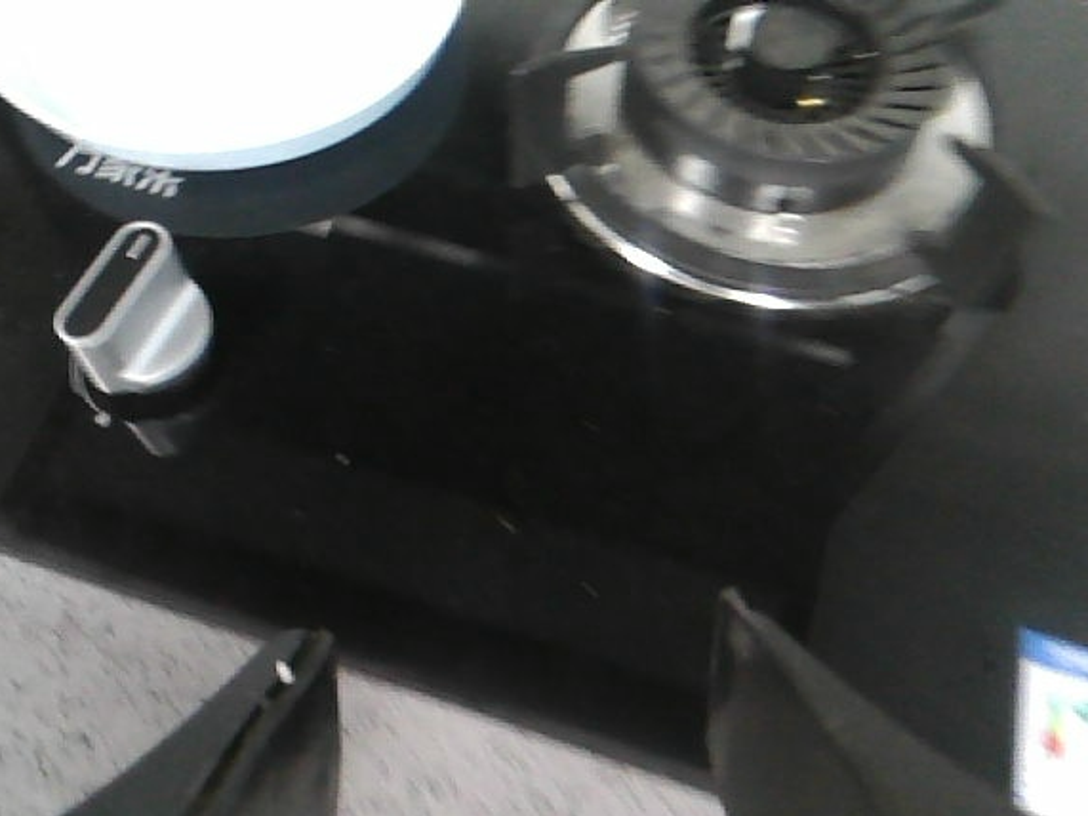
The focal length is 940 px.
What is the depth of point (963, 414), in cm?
29.9
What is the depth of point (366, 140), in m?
0.34
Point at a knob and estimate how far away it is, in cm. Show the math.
Pixel: (134, 323)
Opposite edges: (96, 260), (182, 381)
Size in pixels = sqrt((182 - 96)**2 + (381 - 260)**2) = 148 px
Physical size ~ 4.2 cm
Depth = focal length * physical size / size in pixels = 940 * 4.2 / 148 = 26.7 cm
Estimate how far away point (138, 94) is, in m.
0.34
